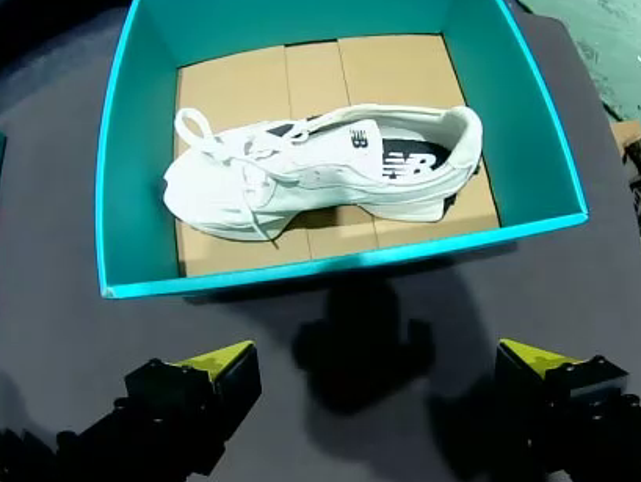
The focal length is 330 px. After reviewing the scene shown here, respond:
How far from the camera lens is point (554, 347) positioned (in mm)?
312

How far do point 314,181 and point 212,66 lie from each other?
0.250m

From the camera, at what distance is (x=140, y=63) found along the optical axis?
0.865ft

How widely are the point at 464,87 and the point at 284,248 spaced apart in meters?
0.283

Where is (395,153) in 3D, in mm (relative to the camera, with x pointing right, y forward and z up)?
(68, 295, 81)

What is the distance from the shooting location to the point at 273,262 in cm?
33.1

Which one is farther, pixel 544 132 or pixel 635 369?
pixel 635 369

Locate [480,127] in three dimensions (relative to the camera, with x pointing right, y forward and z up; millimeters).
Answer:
(115, 214, 84)

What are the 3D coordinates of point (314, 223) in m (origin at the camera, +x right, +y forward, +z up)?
(-0.006, 0.334, 0.017)

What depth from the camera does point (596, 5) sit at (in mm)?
1239

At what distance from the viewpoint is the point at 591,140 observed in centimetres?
35.0

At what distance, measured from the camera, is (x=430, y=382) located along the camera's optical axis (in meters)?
0.314

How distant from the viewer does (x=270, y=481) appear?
0.303 m

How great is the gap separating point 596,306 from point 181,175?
0.504 m

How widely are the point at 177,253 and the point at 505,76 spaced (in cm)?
38.0

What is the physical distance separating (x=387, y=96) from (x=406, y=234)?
0.163 meters

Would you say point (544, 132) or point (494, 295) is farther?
point (494, 295)

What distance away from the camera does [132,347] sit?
1.077 feet

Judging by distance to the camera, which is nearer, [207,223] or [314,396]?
[207,223]

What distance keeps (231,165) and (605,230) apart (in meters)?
0.467

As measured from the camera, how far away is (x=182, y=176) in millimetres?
279
